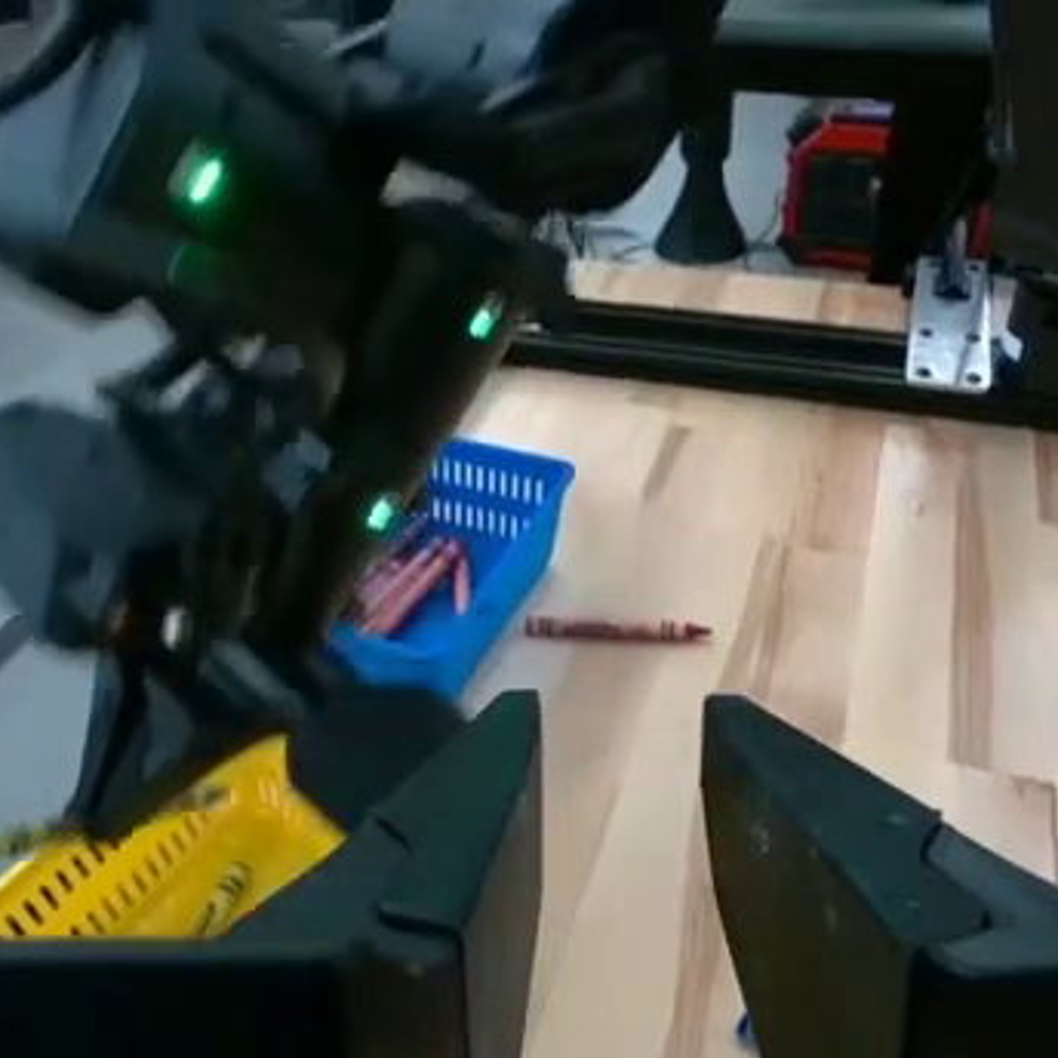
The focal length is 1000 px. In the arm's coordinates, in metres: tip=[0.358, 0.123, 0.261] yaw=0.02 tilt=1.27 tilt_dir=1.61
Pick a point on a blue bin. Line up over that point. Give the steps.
Blue bin: pixel (450, 555)
Where the gripper would land: below the image
Gap right in the image: about -0.073 m
Gap up in the image: about 0.351 m
Image right, in the arm's axes = (cos(yaw), sin(yaw)) = (cos(0.02), sin(0.02)) = (1.000, 0.020)
Image up, in the arm's axes = (-sin(yaw), cos(yaw)) = (-0.020, 1.000)
Move = gap right * image right + gap up * image up = -0.073 * (1.000, 0.020) + 0.351 * (-0.020, 1.000) = (-0.080, 0.350) m
Target = tip + move = (0.358, 0.123) + (-0.080, 0.350) = (0.278, 0.473) m
Distance to move = sqrt((-0.080)^2 + 0.350^2) = 0.359 m
Lined up already (within 0.02 m)? 0.359 >= 0.02, so no
